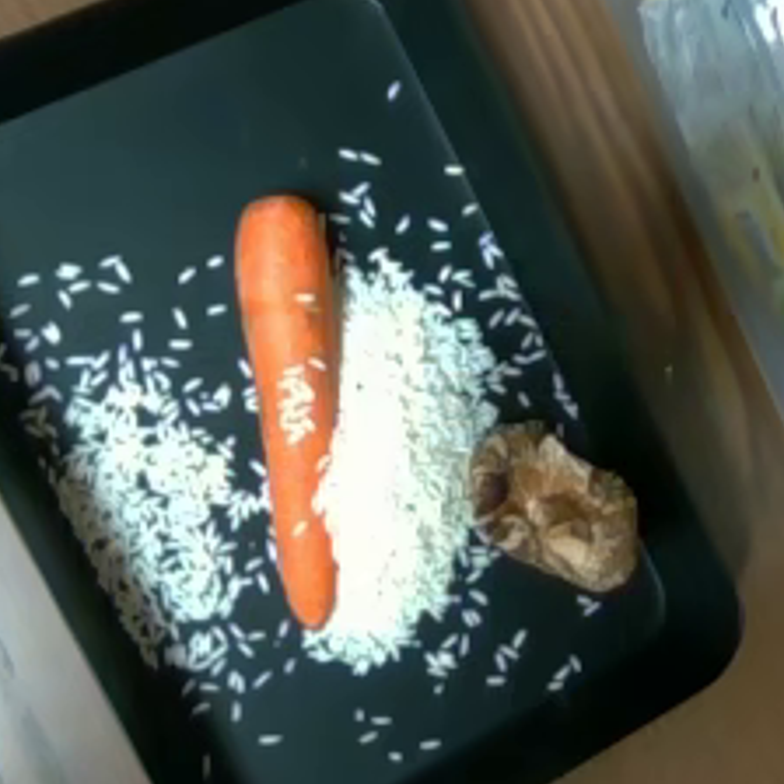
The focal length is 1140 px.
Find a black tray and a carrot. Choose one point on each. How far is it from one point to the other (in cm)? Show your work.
Black tray: at (75, 145), depth ≈ 36.4 cm
Carrot: at (285, 274), depth ≈ 35.3 cm
Gap in the image plane ≈ 8.1 cm
Depth gap = 36.4 - 35.3 = 1.1 cm
Total distance = sqrt(gap in the image plane^2 + depth gap^2) = sqrt(8.1^2 + 1.1^2) = 8.2 cm
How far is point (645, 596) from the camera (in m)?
0.403
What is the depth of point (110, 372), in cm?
36.3
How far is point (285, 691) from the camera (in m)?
0.372
